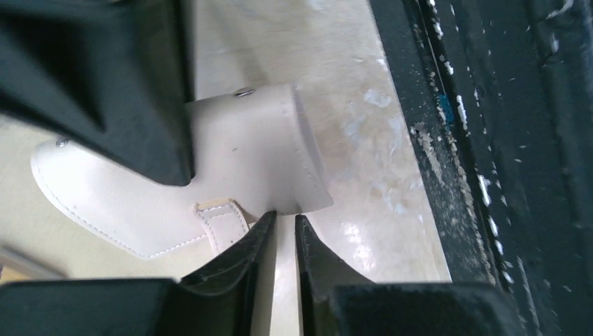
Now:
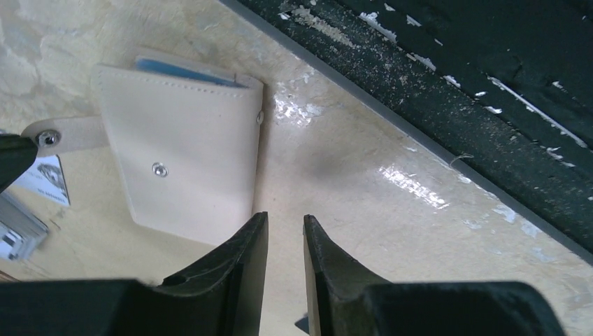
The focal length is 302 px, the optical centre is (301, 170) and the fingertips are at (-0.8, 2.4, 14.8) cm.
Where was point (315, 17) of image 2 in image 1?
[431, 147]
